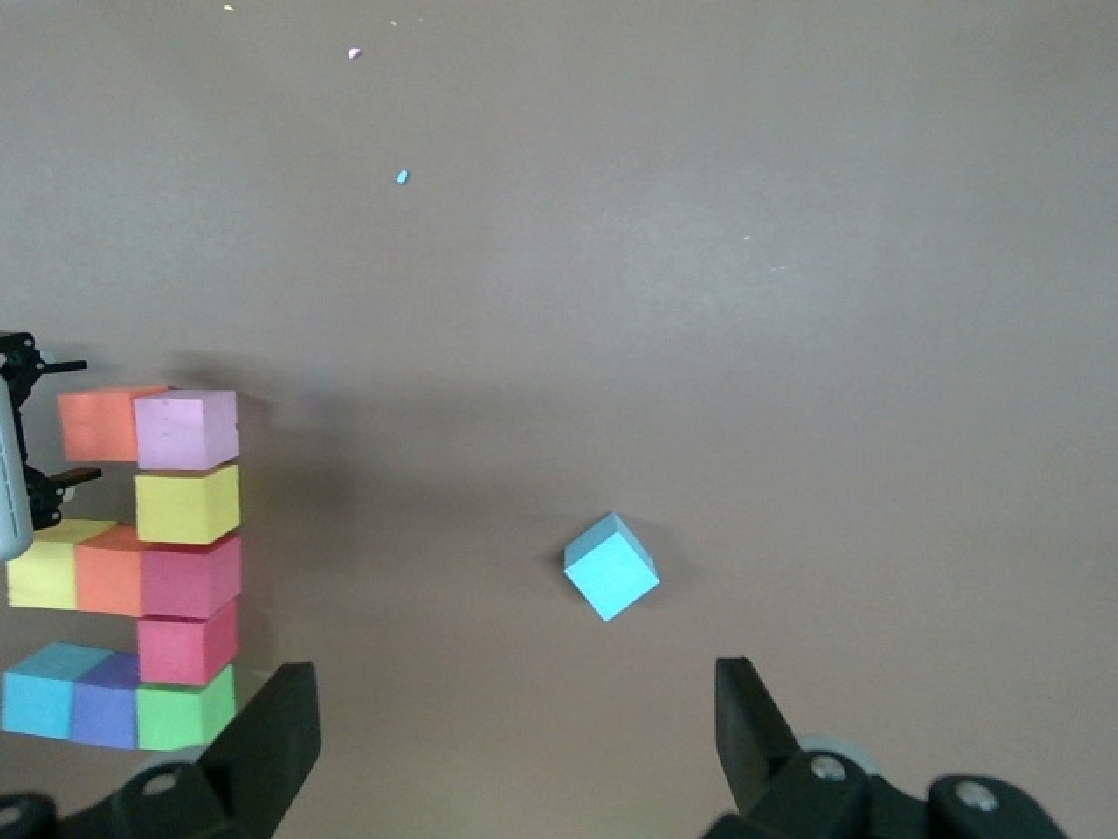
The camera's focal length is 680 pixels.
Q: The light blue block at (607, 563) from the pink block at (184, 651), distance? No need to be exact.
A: 39 centimetres.
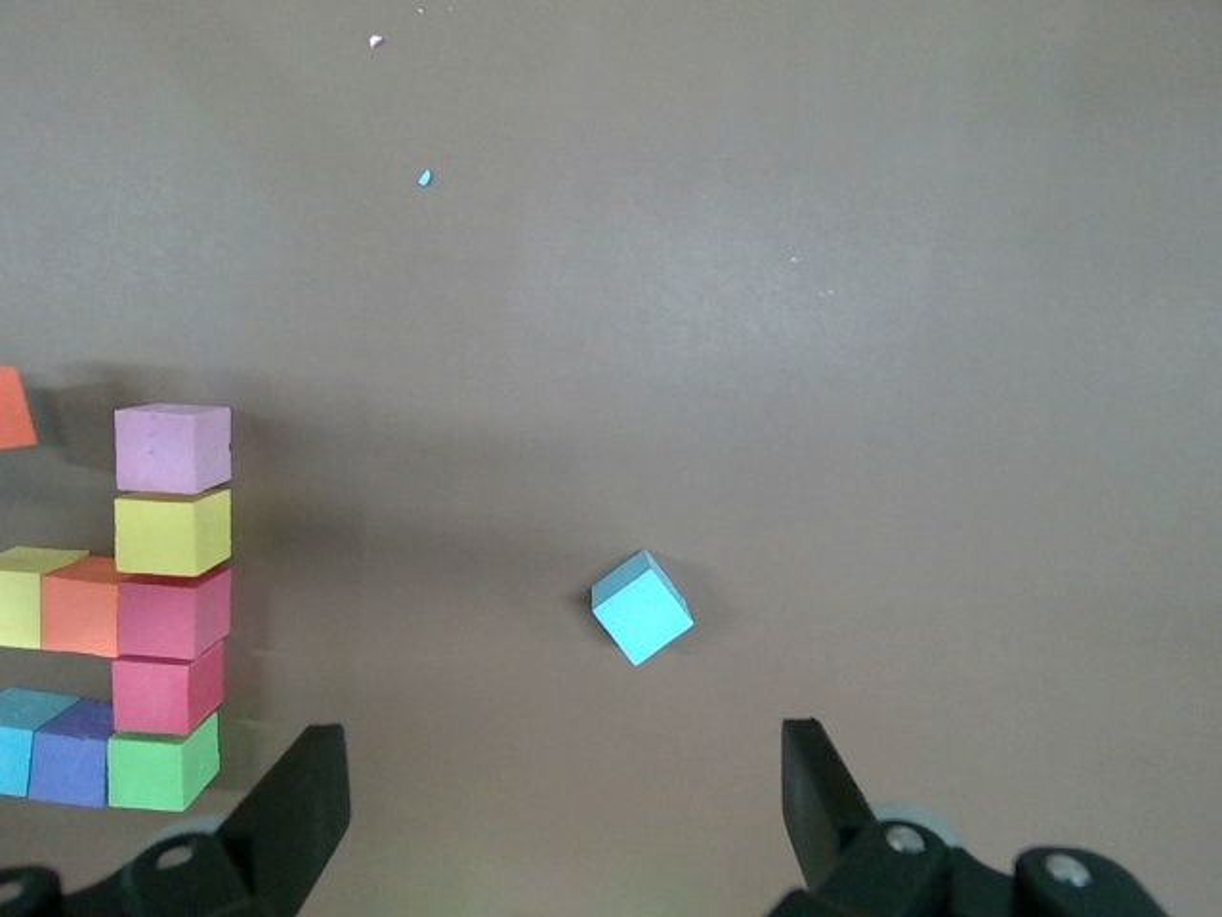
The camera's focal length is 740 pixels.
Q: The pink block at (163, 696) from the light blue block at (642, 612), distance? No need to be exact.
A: 39 centimetres.
